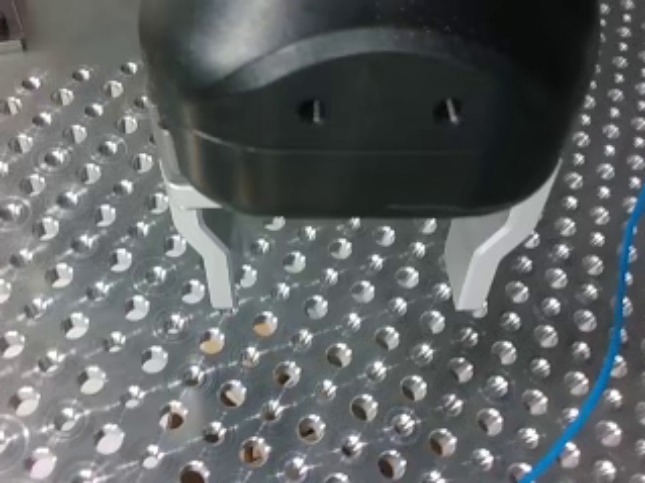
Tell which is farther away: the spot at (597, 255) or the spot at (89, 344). spot at (597, 255)
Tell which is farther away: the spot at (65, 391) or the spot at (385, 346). spot at (385, 346)
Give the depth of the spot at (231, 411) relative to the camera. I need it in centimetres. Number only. 19.7
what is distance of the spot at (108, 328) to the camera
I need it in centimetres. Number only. 20.3
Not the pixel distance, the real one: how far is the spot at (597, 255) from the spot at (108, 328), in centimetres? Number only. 19.9
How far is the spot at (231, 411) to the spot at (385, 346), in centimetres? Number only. 6.1
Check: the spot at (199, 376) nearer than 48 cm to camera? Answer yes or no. yes
